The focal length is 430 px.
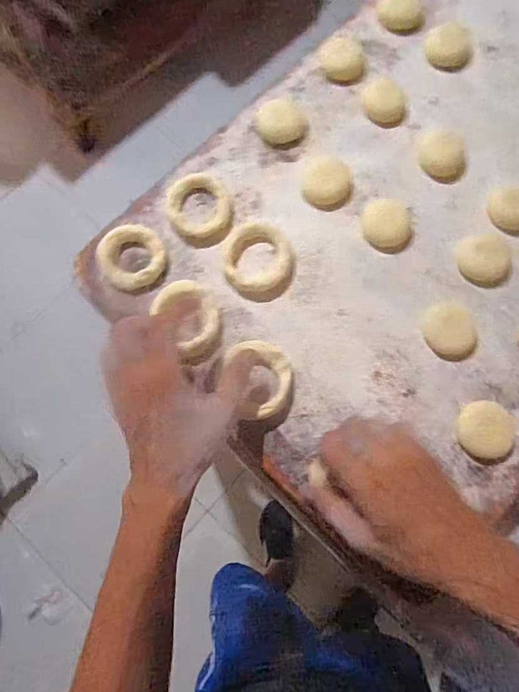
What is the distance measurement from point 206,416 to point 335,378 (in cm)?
12.8

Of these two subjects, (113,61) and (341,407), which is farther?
(113,61)

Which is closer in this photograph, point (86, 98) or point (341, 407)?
point (341, 407)

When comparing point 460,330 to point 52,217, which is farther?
point 52,217

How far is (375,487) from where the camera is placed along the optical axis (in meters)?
0.289

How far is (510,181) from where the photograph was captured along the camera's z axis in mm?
408

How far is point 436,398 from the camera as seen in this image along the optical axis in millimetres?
373

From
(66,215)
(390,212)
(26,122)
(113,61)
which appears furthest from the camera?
(26,122)

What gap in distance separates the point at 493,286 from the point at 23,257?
147.7 centimetres

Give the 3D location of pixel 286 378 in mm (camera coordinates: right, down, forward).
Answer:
(23, 28, 366)

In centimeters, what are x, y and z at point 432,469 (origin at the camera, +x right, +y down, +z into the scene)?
(12.0, 8.6, 29.9)

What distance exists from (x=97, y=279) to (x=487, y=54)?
1.485 feet

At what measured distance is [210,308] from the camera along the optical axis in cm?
38.4

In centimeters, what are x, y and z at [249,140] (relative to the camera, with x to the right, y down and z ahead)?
(-1.0, -20.2, 42.1)

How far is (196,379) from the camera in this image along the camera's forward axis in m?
0.376

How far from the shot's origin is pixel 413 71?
44.7cm

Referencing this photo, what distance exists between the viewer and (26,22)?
121.4cm

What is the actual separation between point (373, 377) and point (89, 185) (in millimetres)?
1463

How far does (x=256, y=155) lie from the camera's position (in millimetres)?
419

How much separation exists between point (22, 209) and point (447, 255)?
145.7 centimetres

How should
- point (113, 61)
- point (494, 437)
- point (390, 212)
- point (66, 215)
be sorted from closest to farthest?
point (494, 437), point (390, 212), point (113, 61), point (66, 215)

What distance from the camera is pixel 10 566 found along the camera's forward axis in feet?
4.058

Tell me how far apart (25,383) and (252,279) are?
51.92 inches
